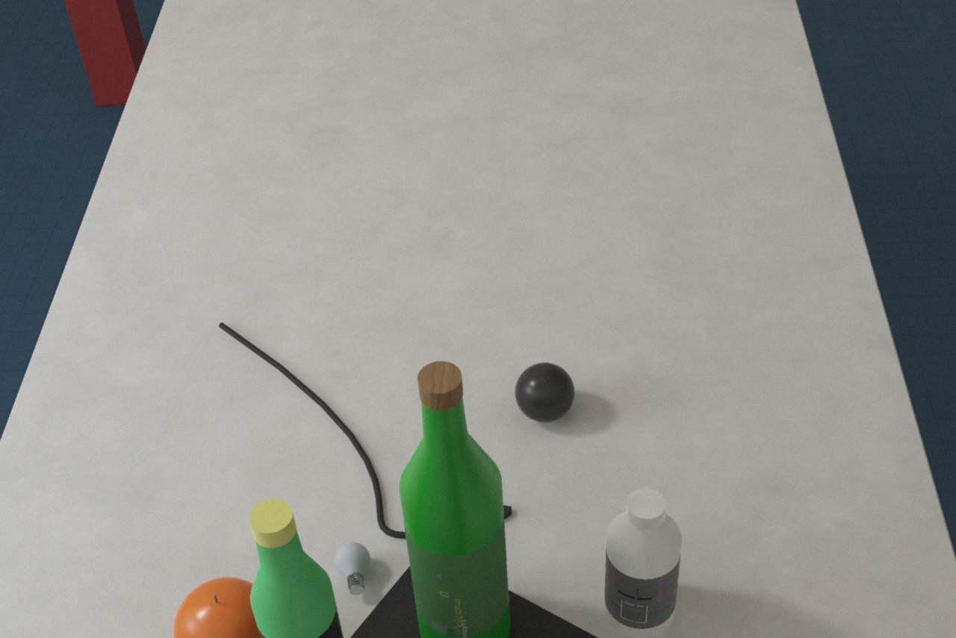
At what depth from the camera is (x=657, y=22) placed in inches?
68.59

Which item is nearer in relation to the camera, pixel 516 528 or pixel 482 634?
pixel 482 634

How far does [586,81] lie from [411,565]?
0.832 meters

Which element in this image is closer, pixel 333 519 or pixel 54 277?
pixel 333 519

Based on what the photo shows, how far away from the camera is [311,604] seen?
936mm

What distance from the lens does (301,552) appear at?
0.919 metres

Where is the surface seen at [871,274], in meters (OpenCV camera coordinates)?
(0.412, -0.047, 1.371)

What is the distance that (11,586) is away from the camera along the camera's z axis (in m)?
1.142

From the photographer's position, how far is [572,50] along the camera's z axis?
1.703 meters

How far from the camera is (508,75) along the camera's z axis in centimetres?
166.9

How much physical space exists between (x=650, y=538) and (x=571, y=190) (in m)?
0.590

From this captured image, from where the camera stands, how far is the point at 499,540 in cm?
98.1

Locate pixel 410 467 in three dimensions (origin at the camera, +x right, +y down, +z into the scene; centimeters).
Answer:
(-4.9, 10.7, 94.4)

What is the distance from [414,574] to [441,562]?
52 mm

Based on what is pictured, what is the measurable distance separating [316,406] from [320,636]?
0.353m

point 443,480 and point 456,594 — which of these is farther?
point 456,594

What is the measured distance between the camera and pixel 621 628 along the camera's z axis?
1072mm

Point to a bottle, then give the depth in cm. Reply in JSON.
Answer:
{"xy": [289, 580], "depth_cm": 92.0}
